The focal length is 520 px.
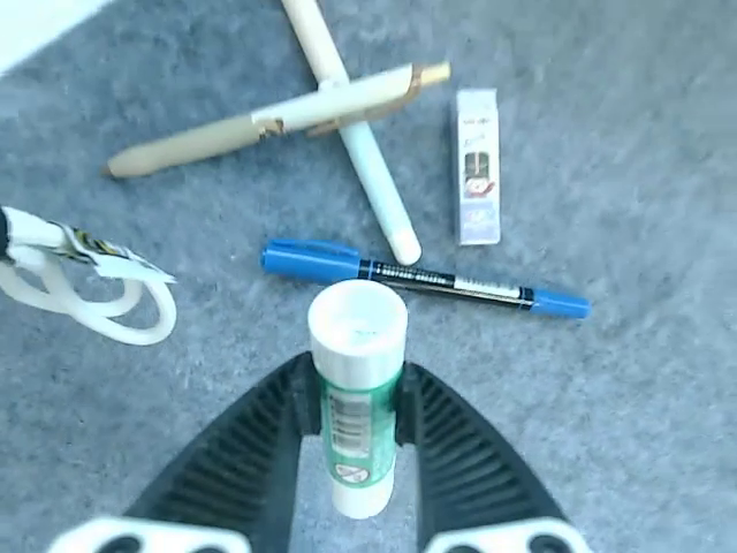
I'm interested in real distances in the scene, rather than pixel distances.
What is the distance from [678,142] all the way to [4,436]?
0.316 m

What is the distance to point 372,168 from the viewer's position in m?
0.211

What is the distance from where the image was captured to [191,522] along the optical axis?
78 millimetres

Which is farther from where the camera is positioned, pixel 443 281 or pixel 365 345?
pixel 443 281

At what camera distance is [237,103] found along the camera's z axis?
0.213 metres

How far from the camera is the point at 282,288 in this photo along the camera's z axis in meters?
0.222

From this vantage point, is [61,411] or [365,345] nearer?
[365,345]

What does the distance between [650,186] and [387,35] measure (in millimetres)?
130

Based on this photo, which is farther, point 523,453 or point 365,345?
point 523,453

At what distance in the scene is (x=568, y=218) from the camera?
22.6cm

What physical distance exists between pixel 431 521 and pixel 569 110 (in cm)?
19.2

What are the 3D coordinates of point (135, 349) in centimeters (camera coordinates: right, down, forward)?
(-10.4, 3.1, 22.0)

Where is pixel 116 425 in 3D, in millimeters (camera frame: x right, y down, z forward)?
(-113, 63, 223)

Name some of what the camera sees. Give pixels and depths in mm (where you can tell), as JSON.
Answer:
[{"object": "small white box", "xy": [478, 167], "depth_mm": 207}, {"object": "glue stick", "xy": [358, 328]}, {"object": "pale pen", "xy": [366, 161], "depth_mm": 210}, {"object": "blue marker", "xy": [426, 278], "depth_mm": 217}, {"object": "beige pen", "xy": [278, 121], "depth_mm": 197}]

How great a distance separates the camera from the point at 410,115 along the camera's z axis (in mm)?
218

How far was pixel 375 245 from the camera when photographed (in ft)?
0.729

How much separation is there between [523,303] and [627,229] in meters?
0.057

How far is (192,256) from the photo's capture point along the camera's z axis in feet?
0.716
